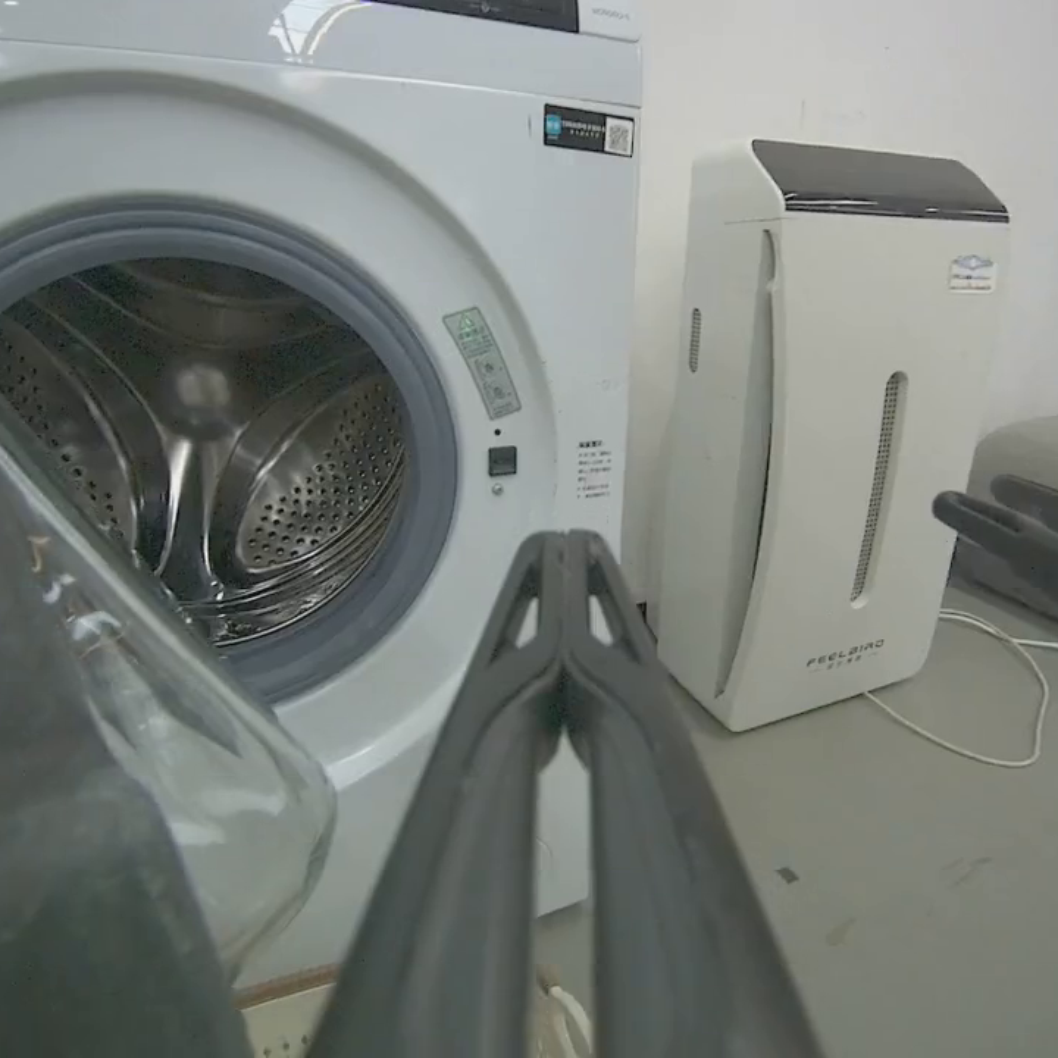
From the lens, the tall white air purifier is about 85.6 centimeters away.
The tall white air purifier measures 41.5 centimeters across.
The physical length of the tall white air purifier comes to roughly 74.5 centimeters.
